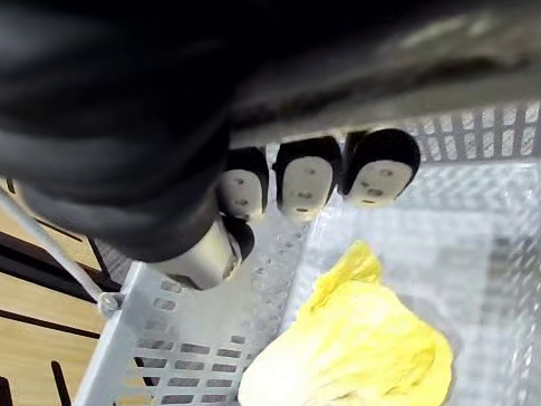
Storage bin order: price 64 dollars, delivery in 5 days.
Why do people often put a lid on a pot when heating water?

A lid keeps the heat in, so the water boils sooner.

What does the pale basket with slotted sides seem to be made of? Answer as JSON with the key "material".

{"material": "plastic"}

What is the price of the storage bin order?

64 dollars

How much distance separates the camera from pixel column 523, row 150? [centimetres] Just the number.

27.5

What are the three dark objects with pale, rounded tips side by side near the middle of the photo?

Robot hand fingers

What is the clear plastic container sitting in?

A pale basket with holes

